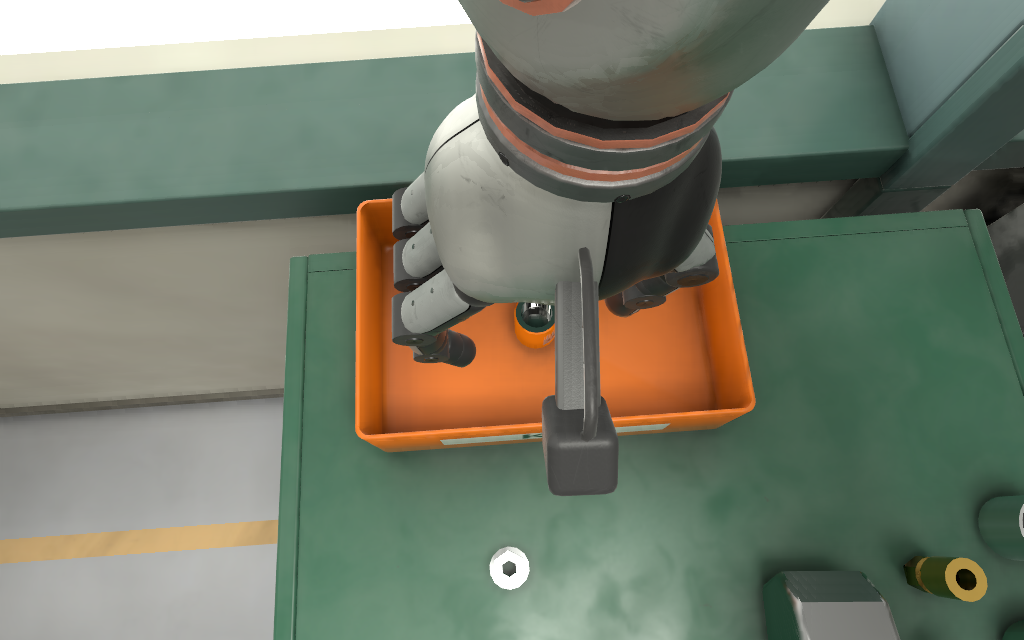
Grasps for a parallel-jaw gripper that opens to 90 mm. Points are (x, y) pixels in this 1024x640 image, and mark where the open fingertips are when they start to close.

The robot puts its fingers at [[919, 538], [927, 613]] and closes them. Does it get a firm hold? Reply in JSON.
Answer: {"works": true}

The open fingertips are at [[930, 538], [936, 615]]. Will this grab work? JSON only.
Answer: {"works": true}

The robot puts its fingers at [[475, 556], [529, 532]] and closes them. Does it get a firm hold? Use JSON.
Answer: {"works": false, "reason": "slips"}

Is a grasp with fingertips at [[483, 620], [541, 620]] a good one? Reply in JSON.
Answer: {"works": false, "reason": "misses"}

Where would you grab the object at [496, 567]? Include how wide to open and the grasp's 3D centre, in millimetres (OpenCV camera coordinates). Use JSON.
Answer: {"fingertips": [[476, 557], [540, 580]], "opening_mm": 44, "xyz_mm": [-2, 163, 413]}

